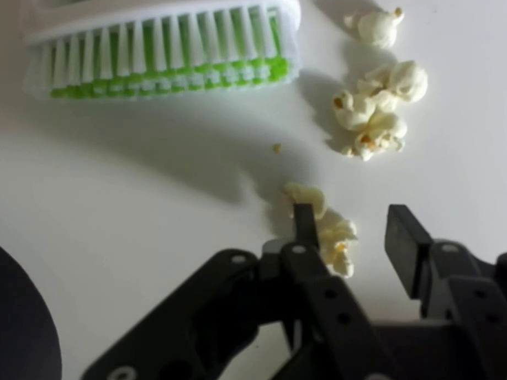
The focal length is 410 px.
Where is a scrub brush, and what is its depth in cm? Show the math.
Pixel: (127, 42)
Endpoints: (25, 42), (295, 42)
Size in the image = 295 - 25 = 270 px
Actual size: about 9.8 cm
Distance from the camera = focal length * actual size / size in the image = 410 * 9.8 / 270 = 14.9 cm
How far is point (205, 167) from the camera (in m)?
0.183
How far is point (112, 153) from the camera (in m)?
0.180
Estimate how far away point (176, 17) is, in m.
0.141
